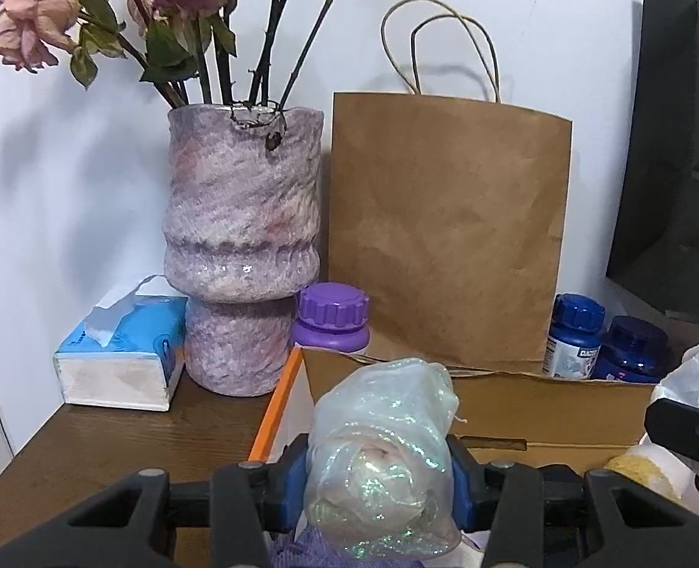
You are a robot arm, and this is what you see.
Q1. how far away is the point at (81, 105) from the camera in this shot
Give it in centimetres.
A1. About 42 centimetres.

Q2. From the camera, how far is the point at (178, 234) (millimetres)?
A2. About 326 millimetres.

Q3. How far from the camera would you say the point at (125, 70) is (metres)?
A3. About 0.41 metres.

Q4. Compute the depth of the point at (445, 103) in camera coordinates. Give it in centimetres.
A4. About 33 centimetres.

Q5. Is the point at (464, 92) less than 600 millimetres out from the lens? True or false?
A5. True.

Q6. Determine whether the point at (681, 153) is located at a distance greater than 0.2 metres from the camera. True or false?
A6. True.

